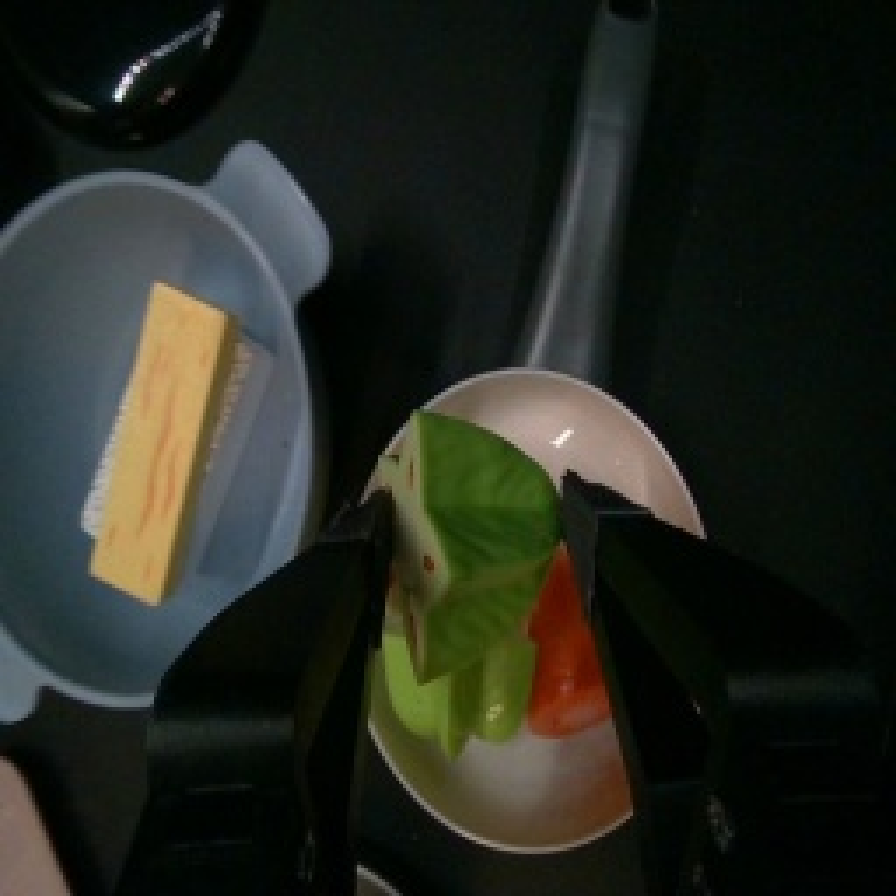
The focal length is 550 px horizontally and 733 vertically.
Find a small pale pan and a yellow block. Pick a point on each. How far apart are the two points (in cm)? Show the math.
Small pale pan: pixel (635, 456), depth ≈ 17.4 cm
Yellow block: pixel (155, 439), depth ≈ 16.3 cm
Gap across the image ≈ 14.6 cm
Depth gap = 17.4 - 16.3 = 1.1 cm
Straight-line distance = √(gap across the image² + depth gap²) = √(14.6² + 1.1²) = 14.6 cm
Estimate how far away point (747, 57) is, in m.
0.18
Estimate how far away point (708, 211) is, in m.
0.18
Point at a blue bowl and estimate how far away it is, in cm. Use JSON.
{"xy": [106, 299], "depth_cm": 18.3}
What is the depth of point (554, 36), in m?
0.19
